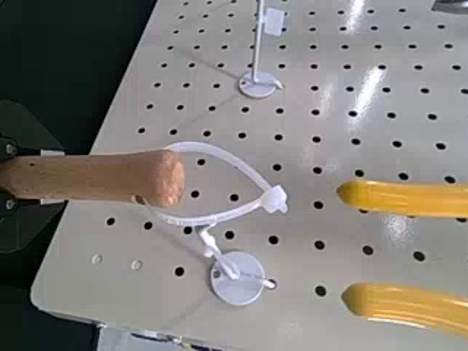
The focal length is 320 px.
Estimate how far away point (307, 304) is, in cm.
18.3
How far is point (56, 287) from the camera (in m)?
0.207
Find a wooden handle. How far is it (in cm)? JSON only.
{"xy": [404, 304], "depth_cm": 10.0}
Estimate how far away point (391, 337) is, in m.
0.169
